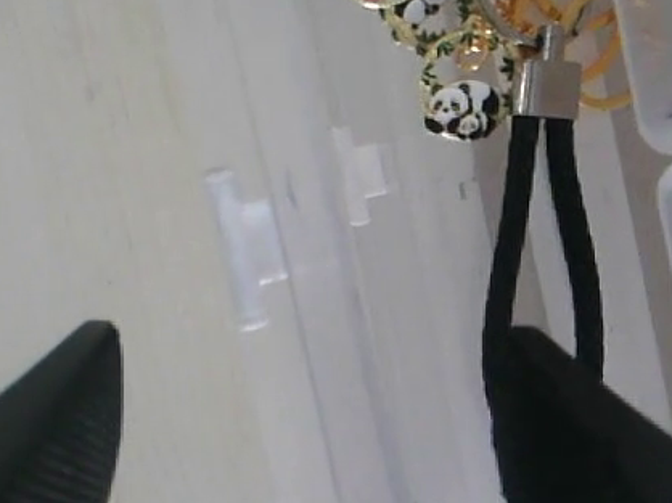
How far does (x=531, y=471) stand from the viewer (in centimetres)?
10.7

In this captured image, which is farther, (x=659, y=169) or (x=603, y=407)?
(x=659, y=169)

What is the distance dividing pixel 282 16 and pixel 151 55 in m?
0.043

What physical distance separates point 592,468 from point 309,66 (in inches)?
7.22

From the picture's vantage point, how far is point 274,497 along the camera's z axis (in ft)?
0.841

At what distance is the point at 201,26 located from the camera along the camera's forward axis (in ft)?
0.782

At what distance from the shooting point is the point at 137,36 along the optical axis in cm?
23.3

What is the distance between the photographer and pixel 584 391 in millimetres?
99

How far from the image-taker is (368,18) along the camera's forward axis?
25.1cm

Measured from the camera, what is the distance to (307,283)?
0.254m

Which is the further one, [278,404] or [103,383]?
[278,404]

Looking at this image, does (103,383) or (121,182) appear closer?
(103,383)

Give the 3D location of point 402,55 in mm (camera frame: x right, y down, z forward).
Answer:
(22, -64, 255)

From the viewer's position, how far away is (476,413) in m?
0.273

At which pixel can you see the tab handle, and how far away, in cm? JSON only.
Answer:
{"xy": [240, 249], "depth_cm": 24.7}

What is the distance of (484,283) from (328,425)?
0.230 ft

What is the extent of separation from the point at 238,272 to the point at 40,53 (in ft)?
0.286

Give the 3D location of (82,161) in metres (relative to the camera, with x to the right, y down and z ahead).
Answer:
(-0.074, -0.026, 0.231)
